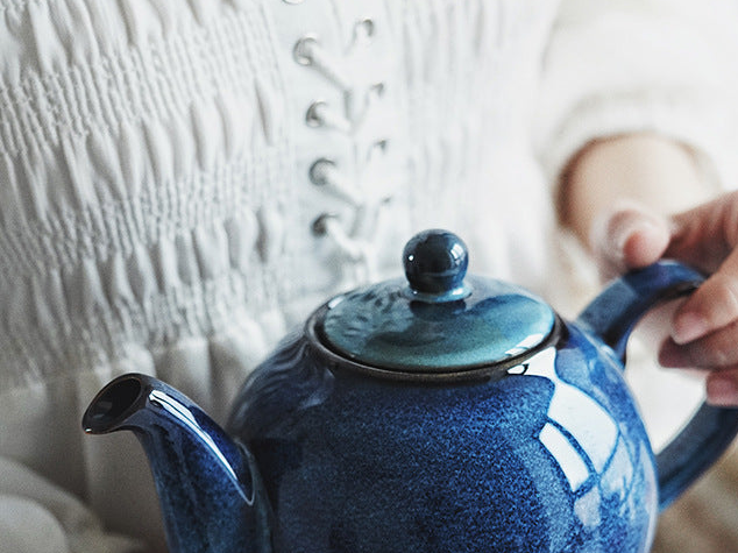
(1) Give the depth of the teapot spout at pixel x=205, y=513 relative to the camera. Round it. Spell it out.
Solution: twenty-two inches
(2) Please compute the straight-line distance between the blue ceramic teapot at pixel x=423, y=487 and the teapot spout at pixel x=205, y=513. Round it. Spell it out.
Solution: three inches
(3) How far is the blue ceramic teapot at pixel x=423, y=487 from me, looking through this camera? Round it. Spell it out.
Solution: twenty-one inches
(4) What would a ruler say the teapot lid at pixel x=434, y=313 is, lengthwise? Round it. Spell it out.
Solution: three inches
